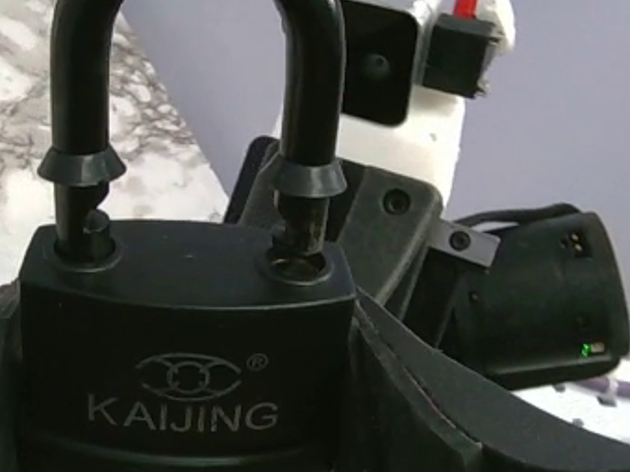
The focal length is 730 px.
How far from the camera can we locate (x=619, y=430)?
355 millimetres

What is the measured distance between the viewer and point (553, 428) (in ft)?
0.270

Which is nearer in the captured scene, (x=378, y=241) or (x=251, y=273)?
(x=251, y=273)

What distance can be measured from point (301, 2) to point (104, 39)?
27 mm

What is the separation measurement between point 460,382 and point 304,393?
3.1 centimetres

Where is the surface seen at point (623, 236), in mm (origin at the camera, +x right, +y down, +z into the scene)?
(279, -1, 706)

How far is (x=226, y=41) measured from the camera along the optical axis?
772mm

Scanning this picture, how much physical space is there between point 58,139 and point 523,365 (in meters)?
0.227

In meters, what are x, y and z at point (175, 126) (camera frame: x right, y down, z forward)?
(-0.151, -0.118, 0.769)

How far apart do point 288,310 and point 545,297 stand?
18.7 centimetres

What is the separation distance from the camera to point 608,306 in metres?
0.274

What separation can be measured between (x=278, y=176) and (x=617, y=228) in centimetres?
65.7

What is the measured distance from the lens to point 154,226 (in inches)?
4.94

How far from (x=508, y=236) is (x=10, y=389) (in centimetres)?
21.3

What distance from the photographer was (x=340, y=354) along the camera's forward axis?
0.120 meters

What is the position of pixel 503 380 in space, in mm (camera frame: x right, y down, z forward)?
(72, 56, 295)

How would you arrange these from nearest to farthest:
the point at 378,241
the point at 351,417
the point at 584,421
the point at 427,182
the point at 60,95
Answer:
the point at 60,95 → the point at 351,417 → the point at 378,241 → the point at 427,182 → the point at 584,421

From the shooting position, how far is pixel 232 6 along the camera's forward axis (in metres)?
0.758

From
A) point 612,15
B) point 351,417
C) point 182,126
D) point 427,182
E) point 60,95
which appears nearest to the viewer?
point 60,95

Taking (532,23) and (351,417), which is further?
(532,23)

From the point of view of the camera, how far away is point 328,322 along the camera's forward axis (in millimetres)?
116

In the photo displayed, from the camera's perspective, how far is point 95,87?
0.098 m

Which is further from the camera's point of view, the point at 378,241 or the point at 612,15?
the point at 612,15
